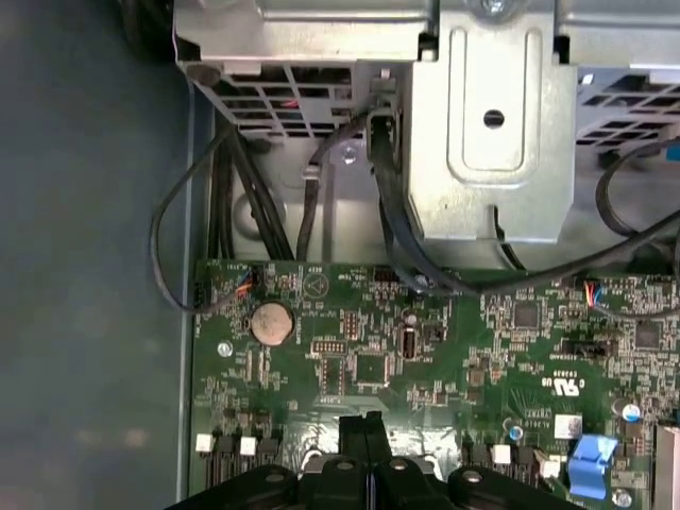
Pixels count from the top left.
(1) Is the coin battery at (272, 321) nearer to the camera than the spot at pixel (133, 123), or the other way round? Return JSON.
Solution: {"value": "spot at pixel (133, 123)"}
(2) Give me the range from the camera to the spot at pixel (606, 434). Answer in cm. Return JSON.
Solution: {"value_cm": 20.0}
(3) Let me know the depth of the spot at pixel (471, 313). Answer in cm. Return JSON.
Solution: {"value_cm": 20.4}
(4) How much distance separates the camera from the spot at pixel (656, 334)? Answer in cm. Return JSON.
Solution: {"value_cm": 20.0}
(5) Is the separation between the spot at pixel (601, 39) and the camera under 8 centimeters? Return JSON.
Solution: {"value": false}
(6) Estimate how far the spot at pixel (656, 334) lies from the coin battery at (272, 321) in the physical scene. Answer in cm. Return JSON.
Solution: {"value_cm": 18.4}
